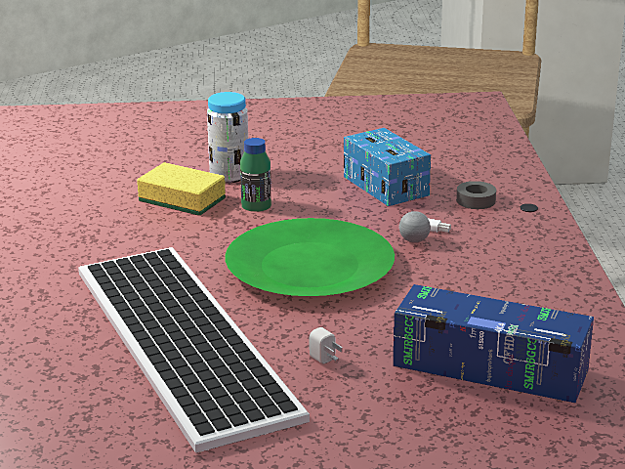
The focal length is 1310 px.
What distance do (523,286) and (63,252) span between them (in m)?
0.615

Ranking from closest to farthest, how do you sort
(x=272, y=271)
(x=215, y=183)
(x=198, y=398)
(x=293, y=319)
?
(x=198, y=398)
(x=293, y=319)
(x=272, y=271)
(x=215, y=183)

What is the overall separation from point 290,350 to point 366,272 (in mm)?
200

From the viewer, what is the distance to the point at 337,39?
4545mm

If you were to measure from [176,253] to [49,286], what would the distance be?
0.561 ft

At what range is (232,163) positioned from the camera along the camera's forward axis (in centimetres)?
194.5

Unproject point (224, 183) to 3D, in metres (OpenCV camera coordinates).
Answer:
(-0.129, -0.075, 1.903)

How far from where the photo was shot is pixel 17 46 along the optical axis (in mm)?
4165

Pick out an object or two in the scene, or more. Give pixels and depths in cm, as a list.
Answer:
- ball (414, 227): 175.7 cm
- plug (323, 346): 149.3 cm

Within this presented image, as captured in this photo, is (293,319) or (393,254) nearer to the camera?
(293,319)

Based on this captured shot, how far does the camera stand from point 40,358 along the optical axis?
1.522m

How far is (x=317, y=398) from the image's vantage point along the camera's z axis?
144.4cm

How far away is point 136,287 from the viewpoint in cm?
163.8

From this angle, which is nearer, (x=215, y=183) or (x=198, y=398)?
(x=198, y=398)

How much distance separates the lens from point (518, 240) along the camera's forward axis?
178.7cm

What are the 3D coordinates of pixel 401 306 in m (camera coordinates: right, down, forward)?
(0.101, 0.082, 1.482)

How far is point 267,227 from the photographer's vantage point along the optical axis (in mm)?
1791

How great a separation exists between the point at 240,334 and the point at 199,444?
0.715 feet
